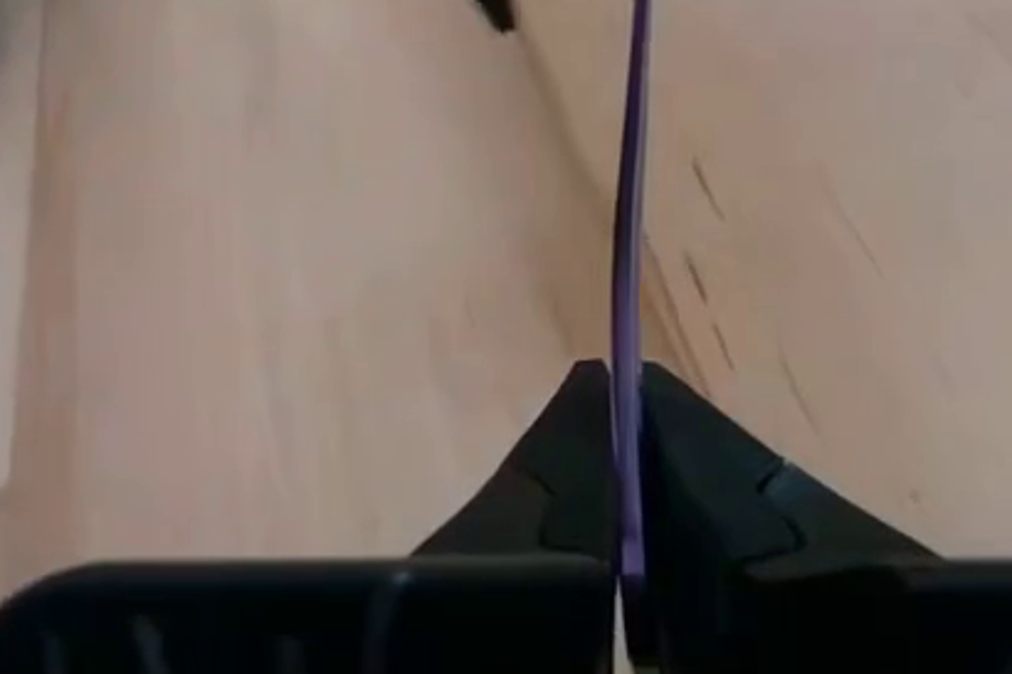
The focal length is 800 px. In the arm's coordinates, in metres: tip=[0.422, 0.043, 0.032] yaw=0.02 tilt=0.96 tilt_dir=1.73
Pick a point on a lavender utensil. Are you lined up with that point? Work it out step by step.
Lavender utensil: pixel (633, 127)
Spot straight below the gripper: (662, 484)
Gap right in the image ~ 0.000 m
Gap up in the image ~ 0.083 m
Image right, in the arm's axes = (cos(yaw), sin(yaw)) = (cos(0.02), sin(0.02)) = (1.000, 0.020)
Image up, in the arm's axes = (-sin(yaw), cos(yaw)) = (-0.020, 1.000)
Move = gap right * image right + gap up * image up = 0.000 * (1.000, 0.020) + 0.083 * (-0.020, 1.000) = (-0.002, 0.083) m
Target = tip + move = (0.422, 0.043) + (-0.002, 0.083) = (0.420, 0.126) m
Distance to move = sqrt((-0.002)**2 + 0.083**2) = 0.083 m
Lined up (within 0.02 m)? 0.083 >= 0.02, so no
